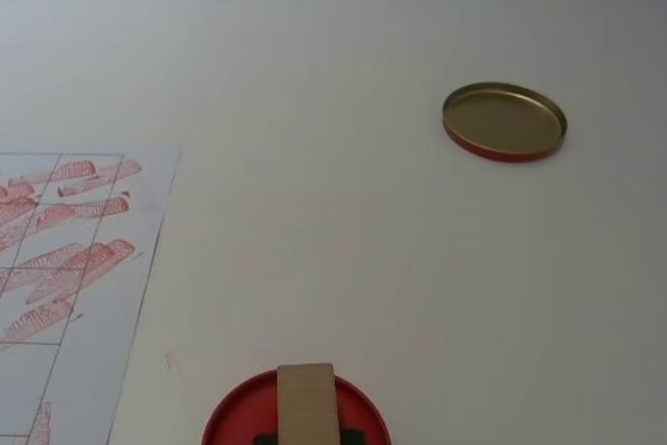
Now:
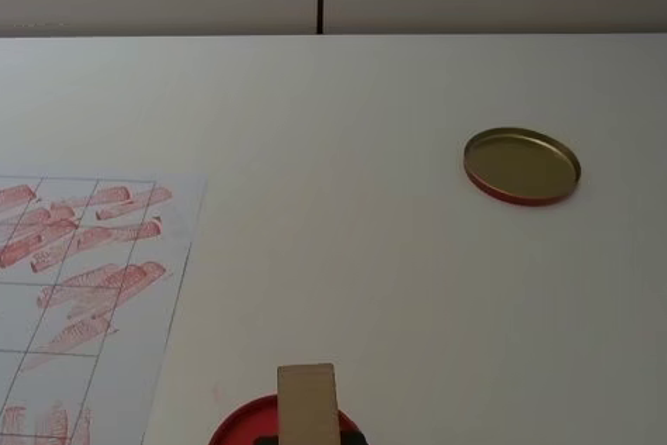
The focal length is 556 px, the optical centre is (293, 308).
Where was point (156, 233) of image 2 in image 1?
[124, 209]
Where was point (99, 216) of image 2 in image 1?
[61, 192]
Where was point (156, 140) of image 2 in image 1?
[124, 110]
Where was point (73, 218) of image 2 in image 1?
[33, 196]
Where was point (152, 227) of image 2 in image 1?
[120, 203]
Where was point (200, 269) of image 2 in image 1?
[172, 247]
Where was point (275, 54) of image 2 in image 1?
[252, 18]
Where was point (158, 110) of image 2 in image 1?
[126, 79]
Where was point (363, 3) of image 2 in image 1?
out of view
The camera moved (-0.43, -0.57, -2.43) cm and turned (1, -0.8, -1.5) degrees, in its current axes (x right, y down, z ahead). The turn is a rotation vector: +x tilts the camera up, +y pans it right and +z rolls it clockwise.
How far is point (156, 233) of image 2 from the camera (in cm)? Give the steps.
Match in image 1: (124, 209)
Lens distortion: small
Without the rotation = (124, 209) rotated by (-1, 0.8, 1.5) degrees = (135, 215)
Disparity in x = 135 - 156 = -21 px
Pixels from centre = 135 - 293 = -158 px
Depth = (focal length * move right - pixels from centre * move ahead) / disparity = (556 * (-0.43) - (-158) * (-2.43)) / (-21) = (-239.08 - 383.94) / (-21) = -623.02 / (-21) = 29.7 cm
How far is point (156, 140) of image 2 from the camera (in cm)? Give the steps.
Match in image 1: (124, 110)
Lens distortion: small
Without the rotation = (124, 110) rotated by (-1, 0.8, 1.5) degrees = (138, 117)
Disparity in y = 117 - 140 = -23 px
Pixels from centre = 117 - 308 = -191 px
Depth = (focal length * move down - pixels from centre * move ahead) / disparity = (556 * (-0.57) - (-191) * (-2.43)) / (-23) = (-316.92 - 464.13) / (-23) = -781.05 / (-23) = 34.0 cm
